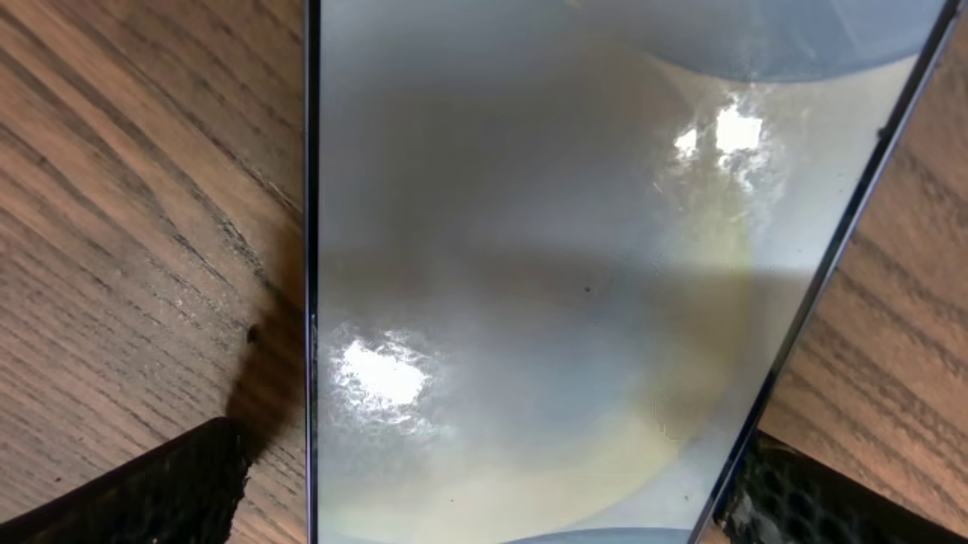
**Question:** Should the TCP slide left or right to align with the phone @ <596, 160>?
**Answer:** right

